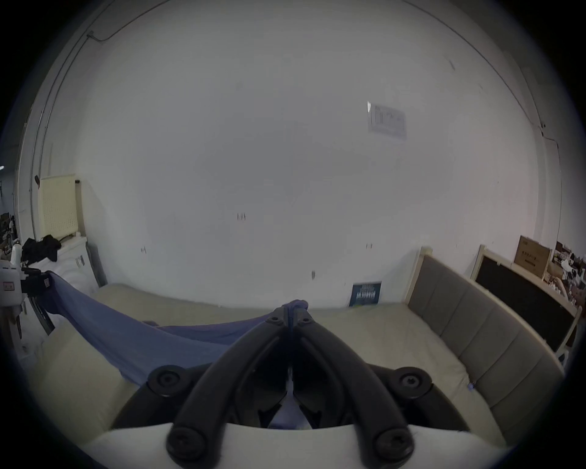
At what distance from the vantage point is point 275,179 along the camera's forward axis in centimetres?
69.6

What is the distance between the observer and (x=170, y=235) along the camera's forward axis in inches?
29.17

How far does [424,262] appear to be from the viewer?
0.734 metres

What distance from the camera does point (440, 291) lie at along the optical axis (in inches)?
22.52

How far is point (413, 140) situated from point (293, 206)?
709mm

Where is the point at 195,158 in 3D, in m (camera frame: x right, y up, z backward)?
(-0.437, 0.344, -0.652)

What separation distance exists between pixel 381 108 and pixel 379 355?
1072mm

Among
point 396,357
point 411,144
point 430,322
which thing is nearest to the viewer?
point 396,357

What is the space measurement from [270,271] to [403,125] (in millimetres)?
988

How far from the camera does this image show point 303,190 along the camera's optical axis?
714 mm

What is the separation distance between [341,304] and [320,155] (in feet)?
2.466

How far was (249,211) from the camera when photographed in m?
0.728

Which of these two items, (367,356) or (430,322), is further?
(430,322)

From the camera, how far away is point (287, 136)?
2.130ft

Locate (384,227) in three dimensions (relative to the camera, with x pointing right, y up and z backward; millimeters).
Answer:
(442, 38, -770)

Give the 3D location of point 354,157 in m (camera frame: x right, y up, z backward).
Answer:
(0.266, 0.337, -0.681)

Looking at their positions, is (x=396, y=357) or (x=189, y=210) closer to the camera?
(x=396, y=357)

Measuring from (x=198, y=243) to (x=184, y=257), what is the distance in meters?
0.127

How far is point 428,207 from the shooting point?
2.460ft

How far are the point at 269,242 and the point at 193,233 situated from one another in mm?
373

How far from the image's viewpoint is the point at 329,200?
729 mm

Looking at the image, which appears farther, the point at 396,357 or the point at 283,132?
the point at 283,132

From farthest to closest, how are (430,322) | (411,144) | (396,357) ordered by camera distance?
(411,144) → (430,322) → (396,357)
